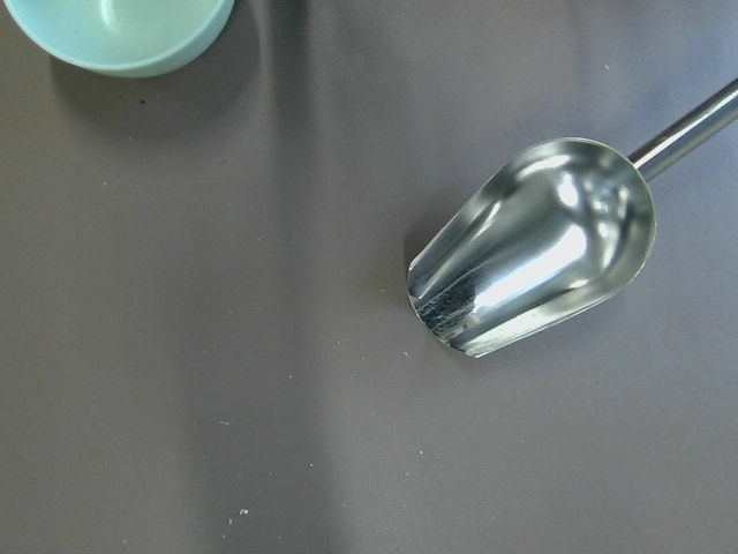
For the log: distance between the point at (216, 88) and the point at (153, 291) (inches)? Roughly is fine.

About 5 inches apart.

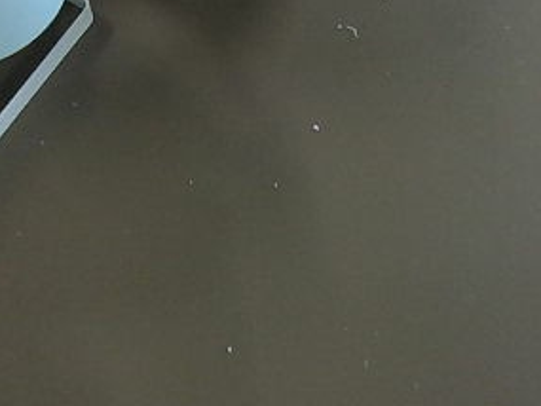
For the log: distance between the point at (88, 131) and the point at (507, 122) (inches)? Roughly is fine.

About 8 inches apart.

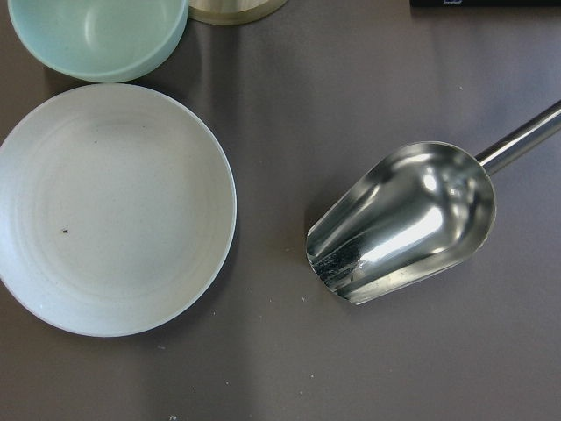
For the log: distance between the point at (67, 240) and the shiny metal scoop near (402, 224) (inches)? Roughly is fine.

About 11 inches apart.

